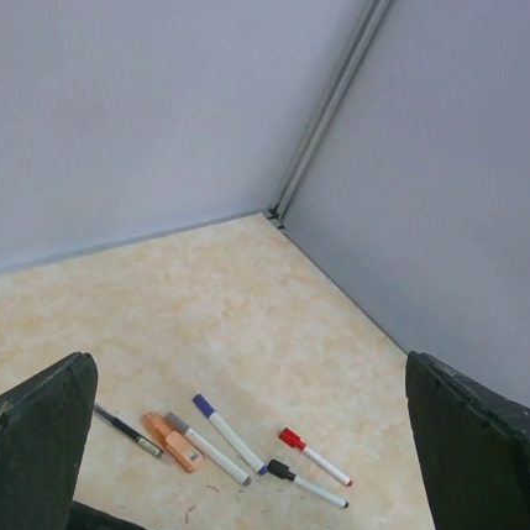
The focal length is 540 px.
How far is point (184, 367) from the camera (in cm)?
69.2
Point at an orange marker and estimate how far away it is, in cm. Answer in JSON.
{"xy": [169, 439], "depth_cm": 59.5}
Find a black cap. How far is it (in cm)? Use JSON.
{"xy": [278, 470], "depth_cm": 62.2}
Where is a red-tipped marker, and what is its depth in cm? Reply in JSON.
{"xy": [289, 437], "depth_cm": 66.2}
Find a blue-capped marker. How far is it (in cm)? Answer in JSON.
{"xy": [203, 404], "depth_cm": 65.1}
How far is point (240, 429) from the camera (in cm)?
65.4
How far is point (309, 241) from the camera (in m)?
1.049
